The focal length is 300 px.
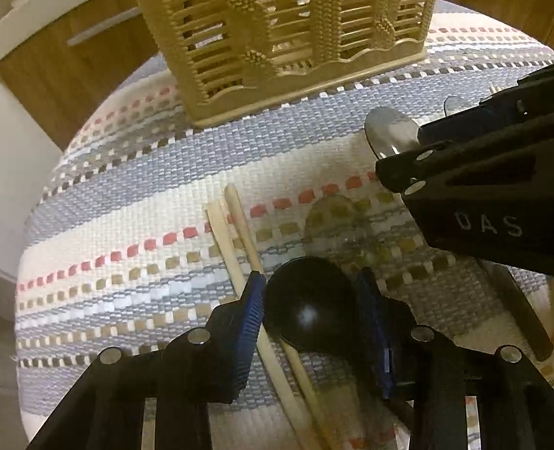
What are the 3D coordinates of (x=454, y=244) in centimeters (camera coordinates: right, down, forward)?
(4.2, 0.5, 6.3)

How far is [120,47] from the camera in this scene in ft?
1.011

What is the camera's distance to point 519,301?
112 millimetres

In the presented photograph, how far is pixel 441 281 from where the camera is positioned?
127 mm

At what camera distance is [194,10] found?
0.370 ft

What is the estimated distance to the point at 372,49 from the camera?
164 millimetres

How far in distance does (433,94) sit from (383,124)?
0.189ft

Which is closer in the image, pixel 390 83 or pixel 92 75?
pixel 390 83

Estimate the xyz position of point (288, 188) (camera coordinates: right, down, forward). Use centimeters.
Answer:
(0.6, -1.9, 15.9)

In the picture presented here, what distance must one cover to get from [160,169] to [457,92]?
0.683 ft

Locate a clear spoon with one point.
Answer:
(337,218)

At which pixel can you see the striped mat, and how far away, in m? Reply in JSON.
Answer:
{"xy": [116, 223], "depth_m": 0.169}

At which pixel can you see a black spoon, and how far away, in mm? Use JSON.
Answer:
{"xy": [307, 311], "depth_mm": 114}

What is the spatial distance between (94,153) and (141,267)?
0.109 m

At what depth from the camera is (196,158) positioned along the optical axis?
6.97 inches

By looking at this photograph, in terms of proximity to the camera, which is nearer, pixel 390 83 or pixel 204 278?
pixel 204 278

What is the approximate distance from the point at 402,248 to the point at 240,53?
13.3 centimetres

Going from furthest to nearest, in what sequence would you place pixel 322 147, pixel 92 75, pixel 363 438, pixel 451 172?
pixel 92 75
pixel 322 147
pixel 363 438
pixel 451 172

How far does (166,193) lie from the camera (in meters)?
0.170

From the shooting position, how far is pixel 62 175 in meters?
0.195
